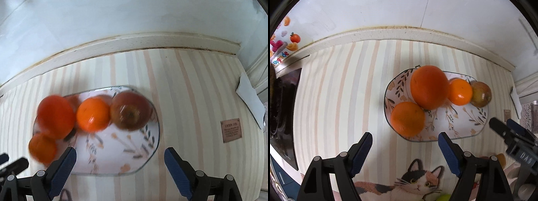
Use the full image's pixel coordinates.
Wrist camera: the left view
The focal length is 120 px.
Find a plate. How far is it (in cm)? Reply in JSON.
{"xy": [120, 154], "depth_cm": 20.9}
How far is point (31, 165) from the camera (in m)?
0.24
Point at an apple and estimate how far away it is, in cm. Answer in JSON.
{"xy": [130, 110], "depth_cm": 16.3}
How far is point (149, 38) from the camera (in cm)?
24.1
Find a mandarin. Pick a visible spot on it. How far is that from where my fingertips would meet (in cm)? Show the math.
Where the fingertips would meet: at (120, 148), depth: about 12.9 cm
Mandarin: at (93, 114), depth: about 18.6 cm
Forward = object depth - fingertip depth = 18.6 - 12.9 = 5.7 cm
Right of the fingertips: about -4.2 cm
Down from the fingertips: about -3.8 cm
Distance = sqrt(forward^2 + right^2 + down^2) = sqrt(5.7^2 + (-4.2)^2 + (-3.8)^2) = 8.0 cm
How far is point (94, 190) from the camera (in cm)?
20.5
